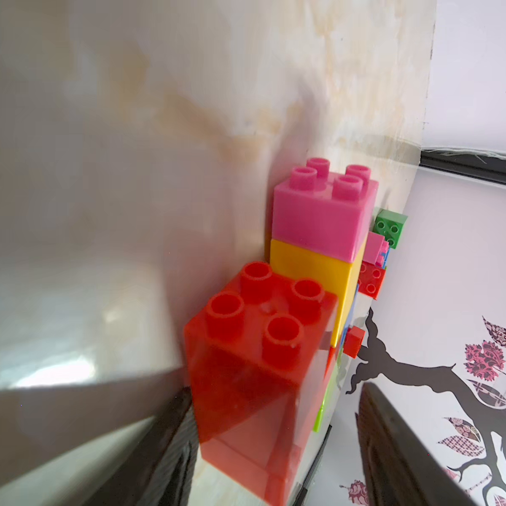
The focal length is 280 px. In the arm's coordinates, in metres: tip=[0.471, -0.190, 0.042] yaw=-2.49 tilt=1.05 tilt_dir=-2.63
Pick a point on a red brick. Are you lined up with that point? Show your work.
Red brick: pixel (251, 350)
Going straight down, the gripper lands at: (275, 402)
Offset right in the picture: about -0.008 m
Offset up in the picture: about 0.035 m
Picture right, in the arm's axes = (cos(yaw), sin(yaw)) = (cos(-2.49), sin(-2.49)) = (-0.795, -0.606)
Picture up, in the arm's axes = (-sin(yaw), cos(yaw)) = (0.606, -0.795)
Move = offset right * picture right + offset up * picture up = -0.008 * (-0.795, -0.606) + 0.035 * (0.606, -0.795) = (0.028, -0.023) m
Target = tip + move = (0.471, -0.190) + (0.028, -0.023) = (0.499, -0.213) m
Length of the move = sqrt(0.028^2 + (-0.023)^2) = 0.036 m
Lined up (within 0.02 m)? 0.036 >= 0.02, so no
